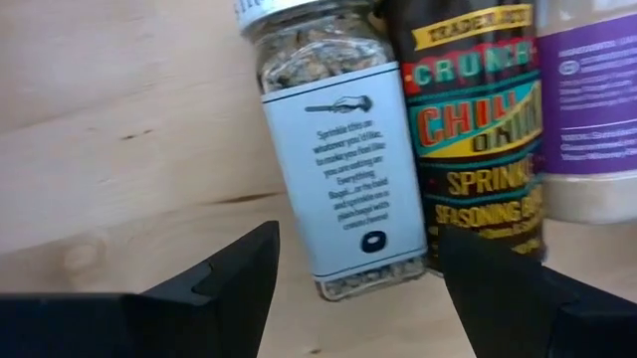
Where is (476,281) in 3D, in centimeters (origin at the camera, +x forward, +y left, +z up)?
(8.2, -4.0, -2.6)

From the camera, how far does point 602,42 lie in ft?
0.312

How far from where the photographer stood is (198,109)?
0.128 m

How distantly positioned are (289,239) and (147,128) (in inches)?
2.93

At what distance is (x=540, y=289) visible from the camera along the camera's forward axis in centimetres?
6.2

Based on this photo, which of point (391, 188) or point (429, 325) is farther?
point (429, 325)

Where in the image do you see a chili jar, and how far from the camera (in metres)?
(468, 149), 0.097 metres

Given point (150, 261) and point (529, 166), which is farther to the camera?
point (150, 261)

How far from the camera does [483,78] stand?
0.298 feet

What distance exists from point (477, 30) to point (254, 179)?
0.096 meters

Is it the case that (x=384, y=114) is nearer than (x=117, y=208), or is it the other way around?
(x=384, y=114)

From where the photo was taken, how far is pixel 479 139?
95 mm

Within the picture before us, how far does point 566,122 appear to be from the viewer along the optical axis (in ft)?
0.342

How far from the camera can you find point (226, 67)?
0.125 metres

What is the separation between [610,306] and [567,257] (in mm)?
136

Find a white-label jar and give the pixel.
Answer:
(338, 158)

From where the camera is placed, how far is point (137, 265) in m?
0.141

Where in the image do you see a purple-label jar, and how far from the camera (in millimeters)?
(587,109), 101 millimeters

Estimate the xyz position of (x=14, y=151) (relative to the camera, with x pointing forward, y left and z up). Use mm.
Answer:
(124, 120, 12)
